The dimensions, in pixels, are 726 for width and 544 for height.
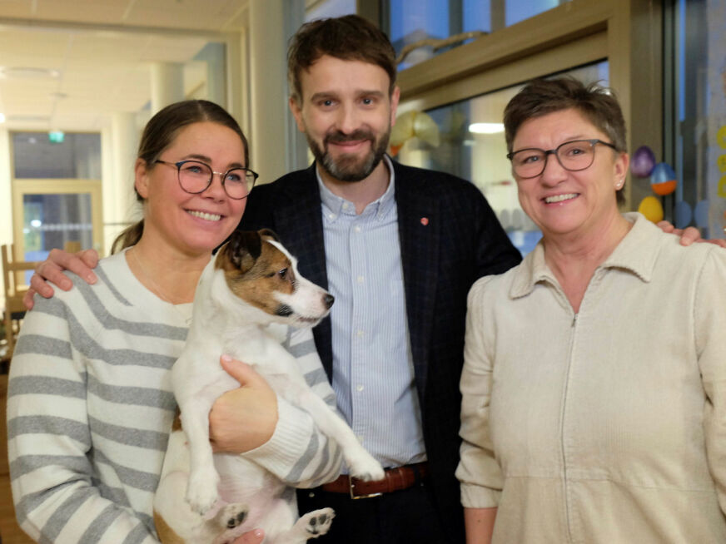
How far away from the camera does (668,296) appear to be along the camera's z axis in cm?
131

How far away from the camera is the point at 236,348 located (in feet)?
4.83

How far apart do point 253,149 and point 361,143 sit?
4702 millimetres

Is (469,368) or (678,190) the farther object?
(678,190)

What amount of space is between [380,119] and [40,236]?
13344 mm

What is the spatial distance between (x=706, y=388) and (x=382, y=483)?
0.80 m

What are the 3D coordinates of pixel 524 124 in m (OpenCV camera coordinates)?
(0.33, -0.31, 1.48)

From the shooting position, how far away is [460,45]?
3.71 metres

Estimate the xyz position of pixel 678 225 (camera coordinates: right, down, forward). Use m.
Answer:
(1.12, -0.17, 2.53)

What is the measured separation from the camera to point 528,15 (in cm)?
324

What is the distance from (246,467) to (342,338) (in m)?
0.46

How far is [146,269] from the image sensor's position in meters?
1.48

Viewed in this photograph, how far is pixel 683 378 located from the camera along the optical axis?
1265mm

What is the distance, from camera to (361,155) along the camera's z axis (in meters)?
1.83

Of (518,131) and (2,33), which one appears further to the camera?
(2,33)

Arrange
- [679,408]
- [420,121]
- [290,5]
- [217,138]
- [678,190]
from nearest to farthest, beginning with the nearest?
[679,408] < [217,138] < [678,190] < [420,121] < [290,5]

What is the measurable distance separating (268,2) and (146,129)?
4.77 metres

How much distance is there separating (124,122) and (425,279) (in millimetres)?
11302

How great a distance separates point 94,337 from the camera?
53.3 inches

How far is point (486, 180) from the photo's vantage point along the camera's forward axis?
12.0 ft

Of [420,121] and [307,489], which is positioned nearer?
[307,489]

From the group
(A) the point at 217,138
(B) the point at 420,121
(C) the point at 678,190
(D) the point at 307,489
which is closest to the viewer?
(A) the point at 217,138

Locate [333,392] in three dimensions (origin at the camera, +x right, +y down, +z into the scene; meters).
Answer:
(-0.07, 0.27, 1.61)
